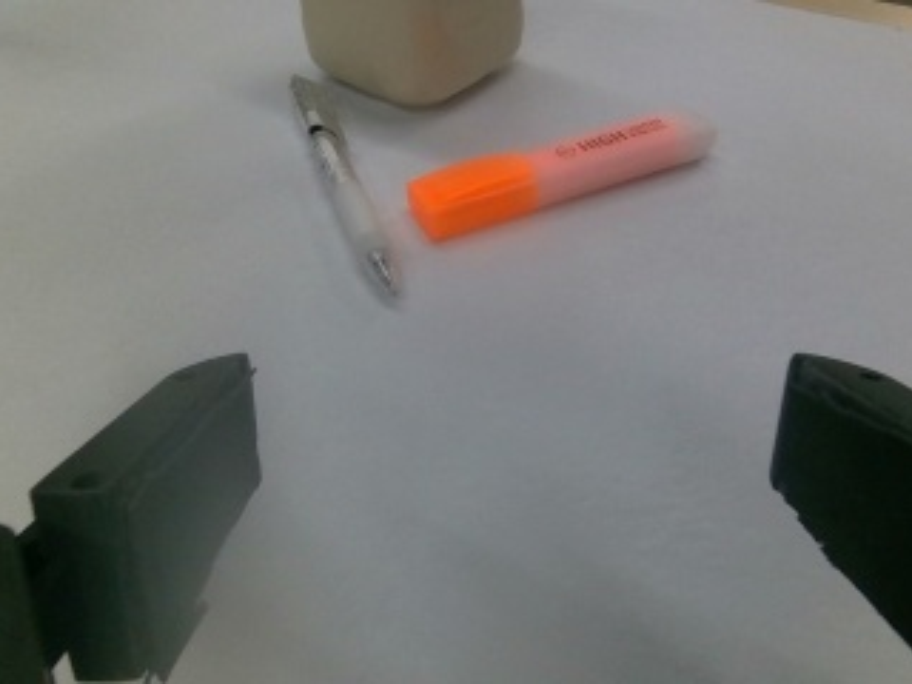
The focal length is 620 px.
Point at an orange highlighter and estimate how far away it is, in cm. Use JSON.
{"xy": [494, 189], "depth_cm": 20.8}
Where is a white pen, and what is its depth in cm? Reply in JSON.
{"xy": [314, 104], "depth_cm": 25.7}
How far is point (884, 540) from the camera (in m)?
0.073
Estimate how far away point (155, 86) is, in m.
0.288
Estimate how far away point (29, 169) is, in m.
0.243
